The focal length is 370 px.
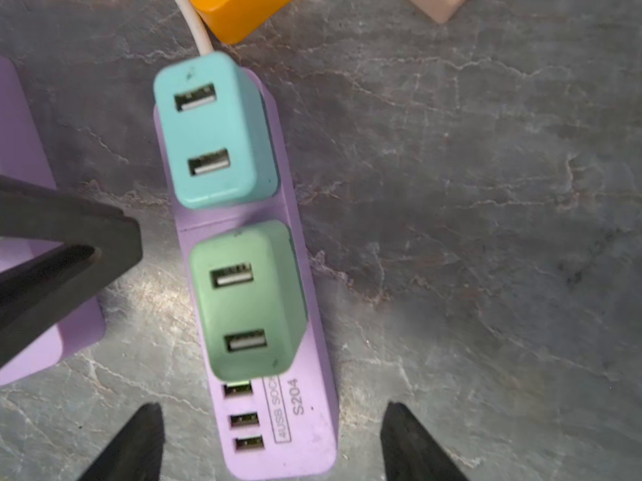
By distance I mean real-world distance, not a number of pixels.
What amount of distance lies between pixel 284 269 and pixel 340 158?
76mm

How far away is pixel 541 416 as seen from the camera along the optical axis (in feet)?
0.591

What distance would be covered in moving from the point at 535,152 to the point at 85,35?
0.740ft

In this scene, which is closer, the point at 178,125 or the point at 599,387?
the point at 178,125

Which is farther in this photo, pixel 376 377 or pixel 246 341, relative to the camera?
pixel 376 377

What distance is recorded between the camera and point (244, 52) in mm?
171

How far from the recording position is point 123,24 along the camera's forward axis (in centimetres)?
17.3

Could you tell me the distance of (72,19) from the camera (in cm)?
17.4

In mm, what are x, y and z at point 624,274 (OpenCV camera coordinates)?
(124, 12, 173)

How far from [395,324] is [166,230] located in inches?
4.75

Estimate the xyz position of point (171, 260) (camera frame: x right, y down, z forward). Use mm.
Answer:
(-78, 10, 183)

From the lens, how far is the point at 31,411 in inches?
7.73

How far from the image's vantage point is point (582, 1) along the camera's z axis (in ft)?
0.535

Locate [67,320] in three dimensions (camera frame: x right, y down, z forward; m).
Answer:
(-0.122, 0.036, 0.164)

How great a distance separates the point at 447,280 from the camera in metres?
0.176

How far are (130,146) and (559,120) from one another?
0.200 metres

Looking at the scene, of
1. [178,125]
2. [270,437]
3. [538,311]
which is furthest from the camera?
[538,311]

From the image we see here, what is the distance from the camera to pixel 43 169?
0.581 feet

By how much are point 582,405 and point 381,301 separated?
9.2cm

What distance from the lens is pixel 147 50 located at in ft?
0.569

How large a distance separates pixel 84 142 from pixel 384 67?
15.8cm

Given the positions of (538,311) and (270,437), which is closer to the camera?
(270,437)

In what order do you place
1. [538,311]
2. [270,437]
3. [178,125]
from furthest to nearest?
[538,311] > [270,437] > [178,125]
